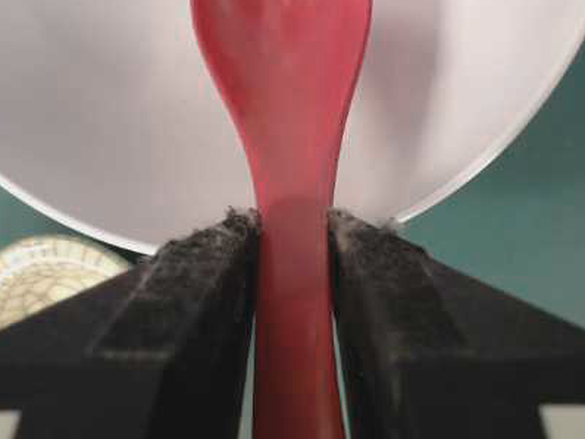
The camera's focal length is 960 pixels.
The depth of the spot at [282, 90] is 7 in.
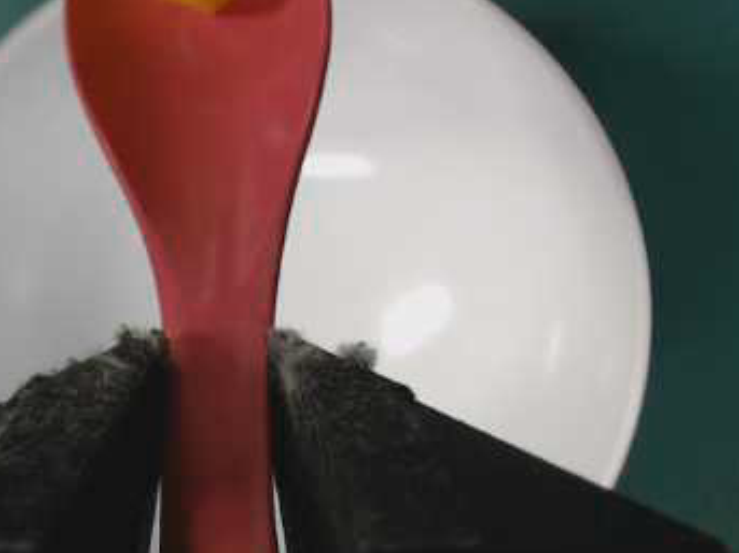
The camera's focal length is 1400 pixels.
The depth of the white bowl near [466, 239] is 12 in.
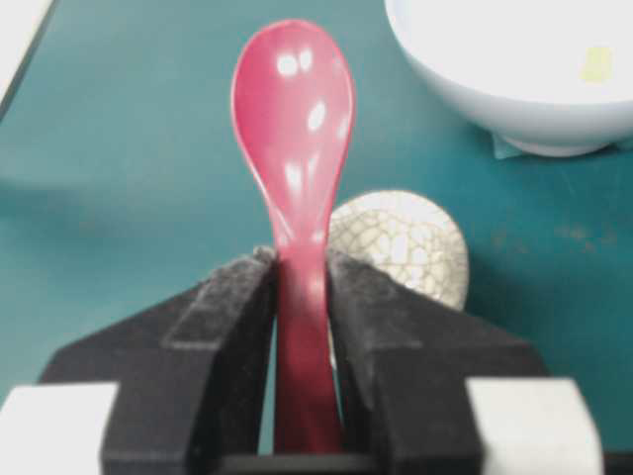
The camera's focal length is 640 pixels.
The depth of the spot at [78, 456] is 3 in.
